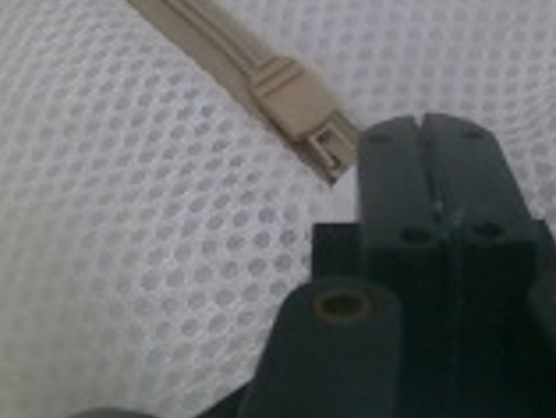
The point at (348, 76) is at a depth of 13.1 centimeters.
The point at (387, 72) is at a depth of 13.1 centimeters.
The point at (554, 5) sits 14.0 centimeters from the camera.
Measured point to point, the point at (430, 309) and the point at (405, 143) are 2.8 centimeters apart.
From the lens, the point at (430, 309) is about 7.9 centimeters away.
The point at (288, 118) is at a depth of 11.9 centimeters.
